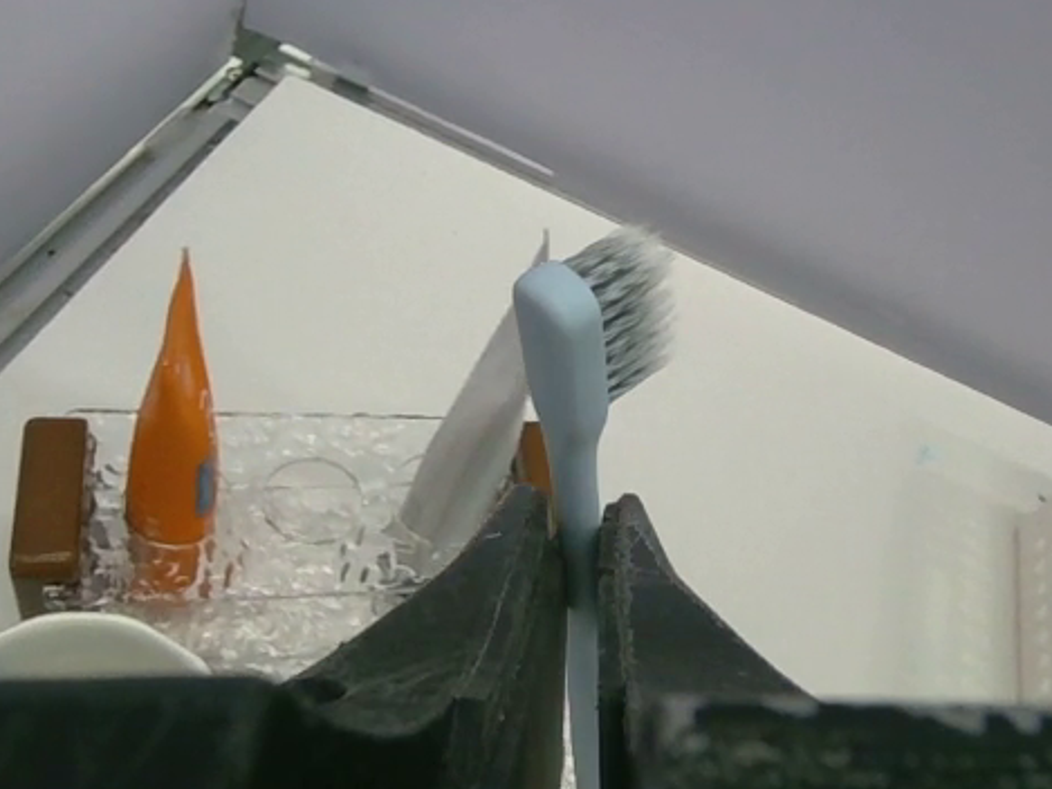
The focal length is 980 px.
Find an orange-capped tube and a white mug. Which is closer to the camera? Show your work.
Orange-capped tube: pixel (178, 449), depth ≈ 29.2 cm
White mug: pixel (66, 644), depth ≈ 25.1 cm
Depths: 25.1 < 29.2
Closer: white mug
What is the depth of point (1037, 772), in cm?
3.2
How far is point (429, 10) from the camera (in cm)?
57.5
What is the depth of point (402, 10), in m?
0.579
